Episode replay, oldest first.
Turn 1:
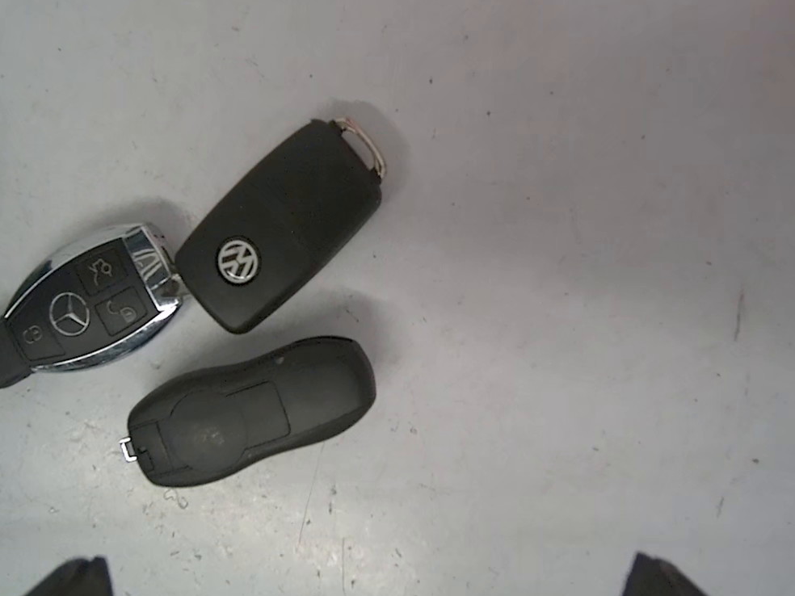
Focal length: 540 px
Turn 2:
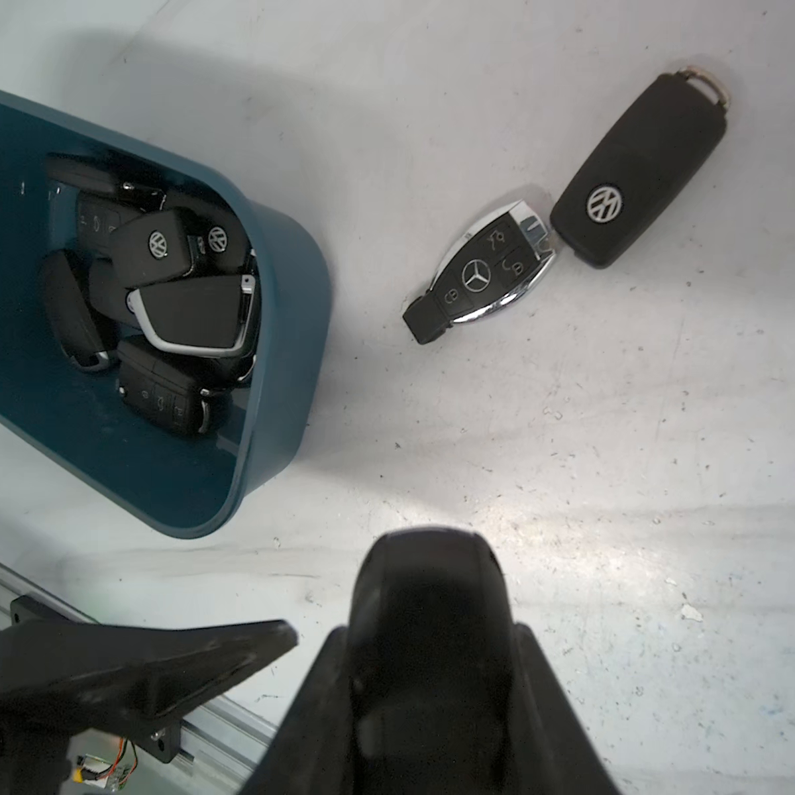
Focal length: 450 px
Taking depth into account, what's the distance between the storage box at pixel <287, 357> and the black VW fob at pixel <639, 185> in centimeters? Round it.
About 16 cm

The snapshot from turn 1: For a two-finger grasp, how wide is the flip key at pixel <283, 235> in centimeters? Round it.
About 4 cm

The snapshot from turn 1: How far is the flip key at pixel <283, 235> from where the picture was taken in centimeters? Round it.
About 18 cm

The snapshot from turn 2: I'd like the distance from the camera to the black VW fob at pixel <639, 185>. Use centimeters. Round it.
About 17 cm

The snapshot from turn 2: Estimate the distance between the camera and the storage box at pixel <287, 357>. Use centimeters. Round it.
About 20 cm

